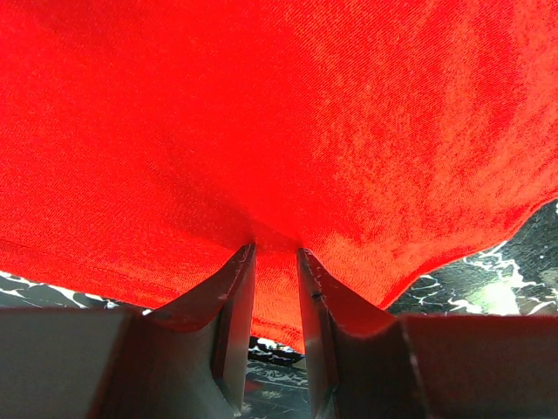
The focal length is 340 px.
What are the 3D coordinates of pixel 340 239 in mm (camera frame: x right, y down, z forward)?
(27, 12, 151)

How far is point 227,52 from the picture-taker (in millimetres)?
91

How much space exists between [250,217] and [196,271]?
0.046 m

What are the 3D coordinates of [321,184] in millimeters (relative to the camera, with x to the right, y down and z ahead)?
(15, -10, 126)

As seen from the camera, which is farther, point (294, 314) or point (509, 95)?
point (294, 314)

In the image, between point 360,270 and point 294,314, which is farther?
point 294,314

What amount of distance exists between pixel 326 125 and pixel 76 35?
72mm

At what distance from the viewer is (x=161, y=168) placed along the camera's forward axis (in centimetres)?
11.7

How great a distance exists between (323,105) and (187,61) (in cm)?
4.1

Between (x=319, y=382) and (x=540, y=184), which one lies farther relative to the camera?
(x=540, y=184)

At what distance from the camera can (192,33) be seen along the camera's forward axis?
3.42 inches

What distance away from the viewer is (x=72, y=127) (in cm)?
10.4

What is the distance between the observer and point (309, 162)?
0.118 m

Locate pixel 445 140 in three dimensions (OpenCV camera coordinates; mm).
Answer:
(56, -24, 115)

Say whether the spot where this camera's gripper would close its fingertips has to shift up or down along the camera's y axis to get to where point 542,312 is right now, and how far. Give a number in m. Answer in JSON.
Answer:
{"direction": "down", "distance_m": 0.049}

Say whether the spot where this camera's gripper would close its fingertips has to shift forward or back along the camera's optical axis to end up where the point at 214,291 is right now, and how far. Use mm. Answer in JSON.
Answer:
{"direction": "back", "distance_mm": 55}

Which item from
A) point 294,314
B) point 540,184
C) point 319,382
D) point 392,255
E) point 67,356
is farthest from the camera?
point 294,314

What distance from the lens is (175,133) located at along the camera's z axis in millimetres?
108

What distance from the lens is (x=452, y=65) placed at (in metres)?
0.098

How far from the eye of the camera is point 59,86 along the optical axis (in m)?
0.095

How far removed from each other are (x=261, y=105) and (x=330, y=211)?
53 millimetres

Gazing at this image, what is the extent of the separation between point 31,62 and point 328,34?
0.260 ft

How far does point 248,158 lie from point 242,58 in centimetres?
3.4

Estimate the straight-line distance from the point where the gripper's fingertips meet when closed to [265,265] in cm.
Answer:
1.5

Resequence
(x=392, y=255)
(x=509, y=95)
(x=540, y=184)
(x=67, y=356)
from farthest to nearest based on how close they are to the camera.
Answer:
(x=392, y=255) > (x=540, y=184) > (x=509, y=95) > (x=67, y=356)

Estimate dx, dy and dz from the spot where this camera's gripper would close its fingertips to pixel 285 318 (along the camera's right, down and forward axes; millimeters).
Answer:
(5, 43, 52)

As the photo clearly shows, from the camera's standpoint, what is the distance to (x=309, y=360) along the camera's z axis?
0.105 meters
